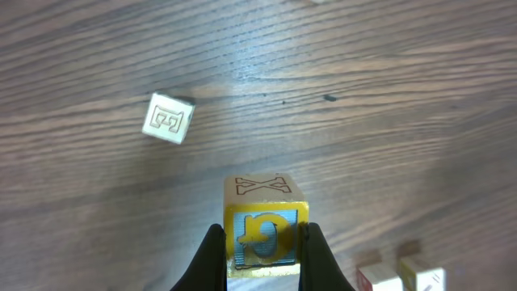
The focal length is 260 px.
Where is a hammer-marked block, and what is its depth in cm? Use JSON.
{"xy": [266, 206], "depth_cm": 8.9}
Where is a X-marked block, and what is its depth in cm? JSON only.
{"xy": [170, 111], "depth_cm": 19.2}
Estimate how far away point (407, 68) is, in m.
0.250
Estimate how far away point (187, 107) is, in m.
0.193
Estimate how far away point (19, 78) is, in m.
0.198
